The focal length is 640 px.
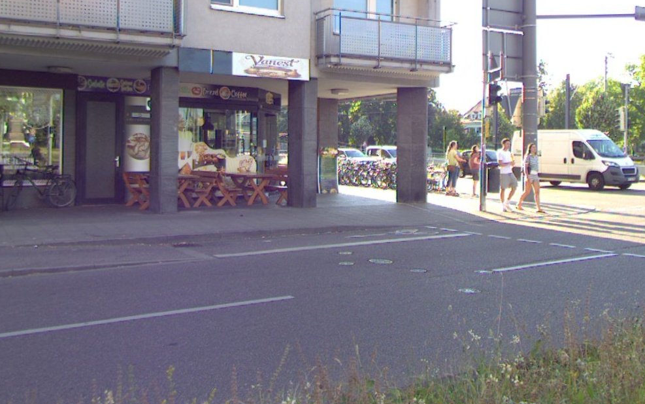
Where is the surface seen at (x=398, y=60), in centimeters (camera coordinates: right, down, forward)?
(189, -340, 1588)

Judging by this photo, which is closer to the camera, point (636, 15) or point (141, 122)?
point (141, 122)

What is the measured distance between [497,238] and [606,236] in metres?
1.91

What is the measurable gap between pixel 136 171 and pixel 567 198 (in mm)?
12382

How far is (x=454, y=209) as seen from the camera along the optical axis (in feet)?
52.1

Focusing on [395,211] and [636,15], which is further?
[636,15]

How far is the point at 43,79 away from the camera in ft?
49.4

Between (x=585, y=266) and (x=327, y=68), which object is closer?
(x=585, y=266)

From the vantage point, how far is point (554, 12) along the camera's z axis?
66.5 feet

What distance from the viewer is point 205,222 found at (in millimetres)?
12144

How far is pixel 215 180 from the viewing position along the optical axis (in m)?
16.1

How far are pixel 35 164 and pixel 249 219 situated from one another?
243 inches

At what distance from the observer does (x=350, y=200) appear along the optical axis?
16455mm

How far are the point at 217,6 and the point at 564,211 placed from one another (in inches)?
376

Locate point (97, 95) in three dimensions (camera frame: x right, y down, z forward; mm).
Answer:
(-5541, -2507, 15690)

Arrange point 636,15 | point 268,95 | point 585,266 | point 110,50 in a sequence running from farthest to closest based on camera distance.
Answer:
1. point 636,15
2. point 268,95
3. point 110,50
4. point 585,266

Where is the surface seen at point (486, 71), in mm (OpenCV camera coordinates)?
(4255, -3267, 16463)

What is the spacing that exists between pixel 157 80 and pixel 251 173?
147 inches

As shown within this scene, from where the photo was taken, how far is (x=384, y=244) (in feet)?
33.9

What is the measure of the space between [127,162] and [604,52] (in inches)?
2654

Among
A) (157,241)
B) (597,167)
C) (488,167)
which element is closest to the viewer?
(157,241)

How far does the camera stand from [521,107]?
19.8 meters

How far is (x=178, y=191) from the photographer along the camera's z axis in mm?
15515
